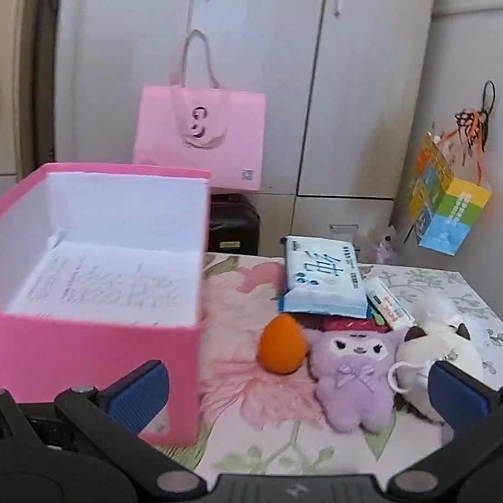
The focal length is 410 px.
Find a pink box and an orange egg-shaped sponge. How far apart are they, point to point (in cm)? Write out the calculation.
Pink box: pixel (76, 280), depth ≈ 39.7 cm
Orange egg-shaped sponge: pixel (281, 352), depth ≈ 32.5 cm
Gap in the image plane ≈ 23.3 cm
Depth gap = 39.7 - 32.5 = 7.2 cm
Distance = √(gap in the image plane² + depth gap²) = √(23.3² + 7.2²) = 24.4 cm
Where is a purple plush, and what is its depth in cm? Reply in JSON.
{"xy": [351, 364], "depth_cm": 31.4}
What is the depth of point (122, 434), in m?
0.073
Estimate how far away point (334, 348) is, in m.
0.330
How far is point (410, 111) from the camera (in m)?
1.162
